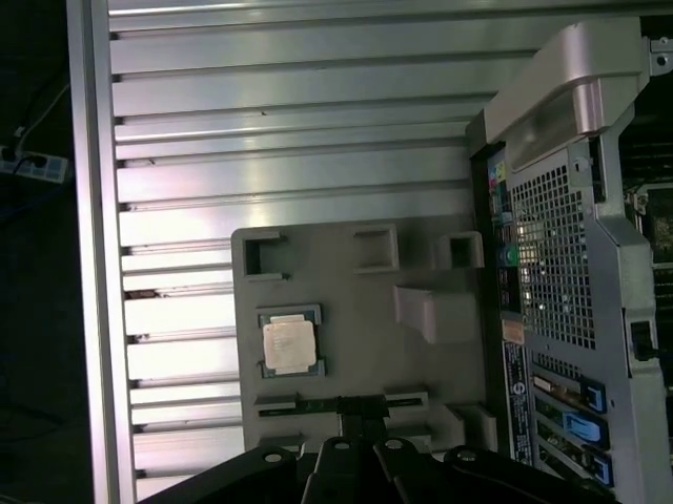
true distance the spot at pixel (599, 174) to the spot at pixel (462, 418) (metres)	0.222
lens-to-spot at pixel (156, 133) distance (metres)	0.375
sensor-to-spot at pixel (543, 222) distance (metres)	0.280
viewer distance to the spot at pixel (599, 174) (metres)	0.229
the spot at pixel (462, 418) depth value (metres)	0.349
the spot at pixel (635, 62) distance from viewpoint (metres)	0.213
